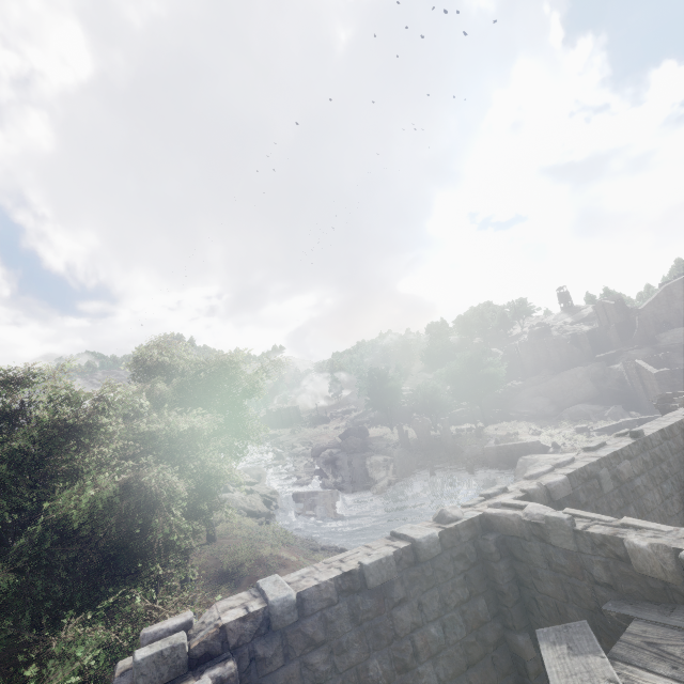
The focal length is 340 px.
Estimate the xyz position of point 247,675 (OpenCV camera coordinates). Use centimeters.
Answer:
(-117, 414, 424)

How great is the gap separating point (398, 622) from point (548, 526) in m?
2.75

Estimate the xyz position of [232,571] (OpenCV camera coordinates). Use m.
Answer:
(-5.38, 11.25, 16.78)

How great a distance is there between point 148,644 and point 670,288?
82.6 m

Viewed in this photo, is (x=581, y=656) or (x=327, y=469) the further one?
(x=327, y=469)

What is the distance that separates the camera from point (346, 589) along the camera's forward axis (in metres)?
5.02

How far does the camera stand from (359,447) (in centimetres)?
5516

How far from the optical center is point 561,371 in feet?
207

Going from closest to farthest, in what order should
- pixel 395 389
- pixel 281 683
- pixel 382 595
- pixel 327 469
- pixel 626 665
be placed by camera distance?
pixel 626 665, pixel 281 683, pixel 382 595, pixel 327 469, pixel 395 389

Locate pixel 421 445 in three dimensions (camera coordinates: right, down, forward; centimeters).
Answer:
(1152, 1493, 4950)

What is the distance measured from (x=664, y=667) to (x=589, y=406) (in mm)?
60306

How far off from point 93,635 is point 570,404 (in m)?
67.1

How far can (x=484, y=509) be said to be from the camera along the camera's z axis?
21.7ft

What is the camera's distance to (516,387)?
64.5 meters

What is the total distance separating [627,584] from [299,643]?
14.5 feet

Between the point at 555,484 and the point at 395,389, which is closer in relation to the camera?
the point at 555,484

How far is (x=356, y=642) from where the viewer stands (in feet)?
16.0

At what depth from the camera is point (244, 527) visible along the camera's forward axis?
72.3 feet

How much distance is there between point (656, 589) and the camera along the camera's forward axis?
4.23 m

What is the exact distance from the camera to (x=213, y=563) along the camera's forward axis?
17609 mm

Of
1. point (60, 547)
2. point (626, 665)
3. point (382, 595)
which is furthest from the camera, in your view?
point (60, 547)

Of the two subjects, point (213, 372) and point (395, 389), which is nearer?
point (213, 372)

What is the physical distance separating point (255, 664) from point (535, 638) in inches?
185
